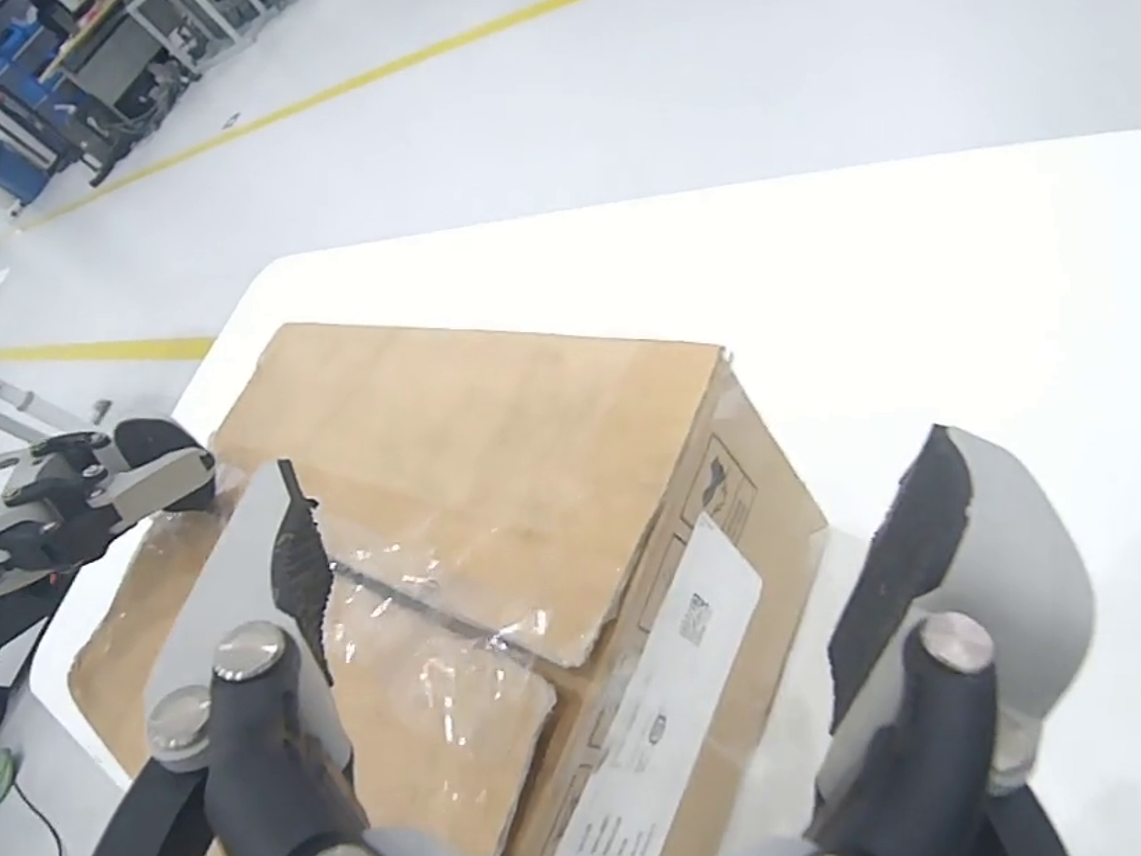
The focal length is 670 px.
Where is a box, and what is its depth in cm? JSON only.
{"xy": [594, 512], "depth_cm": 22.0}
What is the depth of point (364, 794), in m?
0.211
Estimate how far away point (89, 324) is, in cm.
321.9
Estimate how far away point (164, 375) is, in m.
2.465
